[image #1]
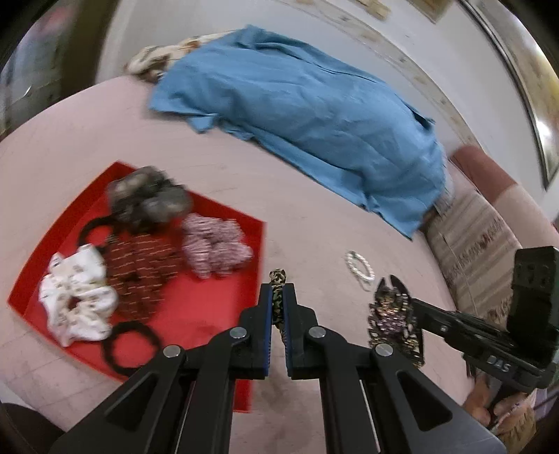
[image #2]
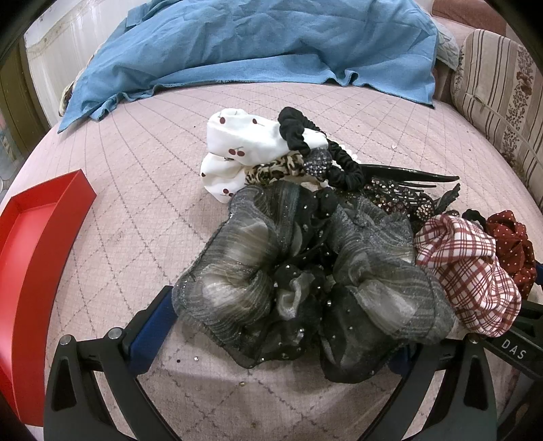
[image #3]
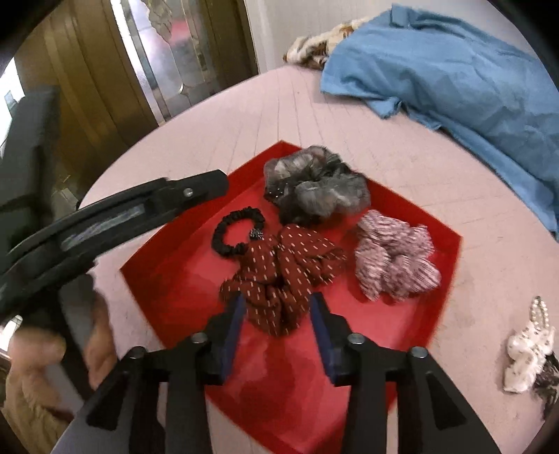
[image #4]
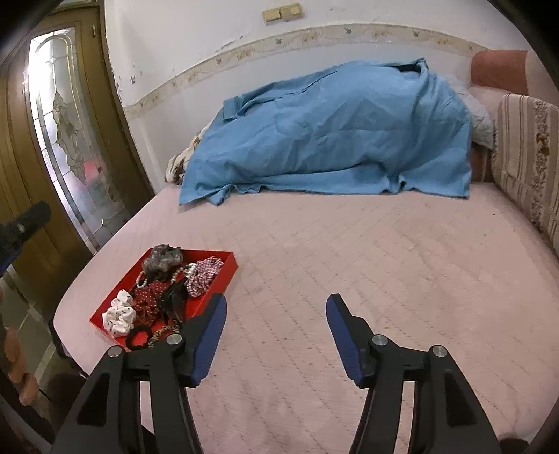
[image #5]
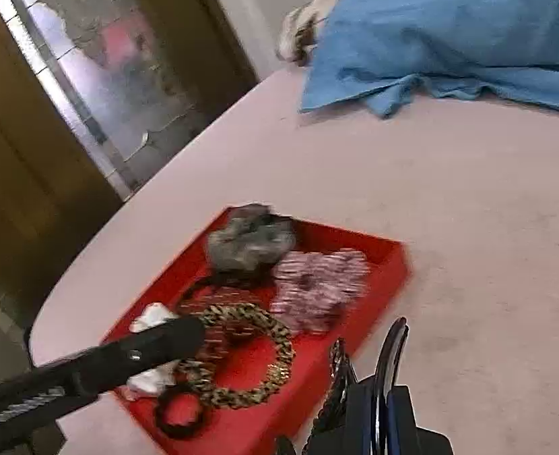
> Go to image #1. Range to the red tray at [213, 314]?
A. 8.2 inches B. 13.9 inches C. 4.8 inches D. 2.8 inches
A
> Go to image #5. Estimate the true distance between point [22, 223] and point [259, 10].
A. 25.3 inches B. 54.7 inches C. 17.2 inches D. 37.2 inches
D
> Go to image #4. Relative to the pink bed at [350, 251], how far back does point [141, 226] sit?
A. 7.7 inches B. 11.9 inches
B
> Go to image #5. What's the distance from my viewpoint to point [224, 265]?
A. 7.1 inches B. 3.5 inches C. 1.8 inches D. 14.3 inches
D
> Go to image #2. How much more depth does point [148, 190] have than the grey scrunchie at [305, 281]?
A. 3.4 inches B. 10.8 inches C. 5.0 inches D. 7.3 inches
A
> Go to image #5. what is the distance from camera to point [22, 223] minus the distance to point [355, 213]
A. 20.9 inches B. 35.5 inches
A
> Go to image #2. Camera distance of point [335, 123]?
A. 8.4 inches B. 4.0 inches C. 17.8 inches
A
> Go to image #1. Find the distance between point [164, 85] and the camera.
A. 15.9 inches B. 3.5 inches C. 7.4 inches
A
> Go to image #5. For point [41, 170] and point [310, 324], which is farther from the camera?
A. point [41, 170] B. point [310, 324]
A
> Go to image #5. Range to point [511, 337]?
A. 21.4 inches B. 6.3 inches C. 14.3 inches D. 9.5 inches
D
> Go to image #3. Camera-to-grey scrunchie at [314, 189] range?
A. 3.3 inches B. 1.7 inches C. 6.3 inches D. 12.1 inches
C
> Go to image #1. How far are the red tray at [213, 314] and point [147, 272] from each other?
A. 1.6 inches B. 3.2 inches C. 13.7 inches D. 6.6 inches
B
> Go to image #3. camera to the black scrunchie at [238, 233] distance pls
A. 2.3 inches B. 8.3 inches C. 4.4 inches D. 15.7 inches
B
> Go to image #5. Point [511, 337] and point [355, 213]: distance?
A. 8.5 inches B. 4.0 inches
A
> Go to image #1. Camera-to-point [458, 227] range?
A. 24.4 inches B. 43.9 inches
A
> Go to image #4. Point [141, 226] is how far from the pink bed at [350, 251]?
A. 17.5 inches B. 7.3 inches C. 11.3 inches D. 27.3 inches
D
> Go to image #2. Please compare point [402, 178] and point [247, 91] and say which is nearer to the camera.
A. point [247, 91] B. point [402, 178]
B
